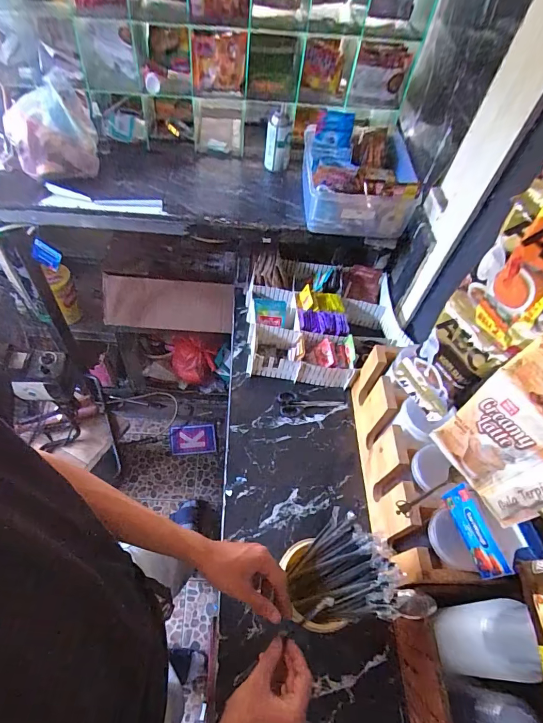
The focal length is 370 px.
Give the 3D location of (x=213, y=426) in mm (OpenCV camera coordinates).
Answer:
(-256, 301, 1558)

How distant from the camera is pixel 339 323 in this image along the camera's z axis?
36.61 inches

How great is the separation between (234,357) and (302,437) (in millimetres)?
272

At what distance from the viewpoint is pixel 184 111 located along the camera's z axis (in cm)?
120.9

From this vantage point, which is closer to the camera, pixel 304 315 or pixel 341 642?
pixel 341 642

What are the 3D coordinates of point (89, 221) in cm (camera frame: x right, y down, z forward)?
(-44.2, -31.2, 94.2)

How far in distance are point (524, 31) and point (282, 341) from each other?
619 millimetres

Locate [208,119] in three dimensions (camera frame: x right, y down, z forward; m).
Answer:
(-0.220, -0.734, 1.381)

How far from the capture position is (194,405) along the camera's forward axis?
1.63 metres

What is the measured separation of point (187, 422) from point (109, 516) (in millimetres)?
1181

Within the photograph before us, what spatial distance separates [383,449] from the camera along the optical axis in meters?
0.72

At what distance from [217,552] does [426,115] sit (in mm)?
1144

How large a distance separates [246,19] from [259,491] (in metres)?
1.04

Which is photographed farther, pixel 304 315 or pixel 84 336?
pixel 84 336

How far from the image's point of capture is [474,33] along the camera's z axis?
0.99m

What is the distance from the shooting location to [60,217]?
3.085ft

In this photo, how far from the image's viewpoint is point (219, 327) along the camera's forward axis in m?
1.30

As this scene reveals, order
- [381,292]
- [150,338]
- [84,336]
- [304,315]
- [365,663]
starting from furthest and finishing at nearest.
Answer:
[150,338]
[84,336]
[381,292]
[304,315]
[365,663]

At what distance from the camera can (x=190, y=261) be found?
4.942ft

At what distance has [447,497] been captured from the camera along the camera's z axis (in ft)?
1.87

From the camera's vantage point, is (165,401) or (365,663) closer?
(365,663)

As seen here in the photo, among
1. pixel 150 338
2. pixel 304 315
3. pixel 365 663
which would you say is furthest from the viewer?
pixel 150 338

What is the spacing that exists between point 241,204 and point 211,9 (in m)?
0.39
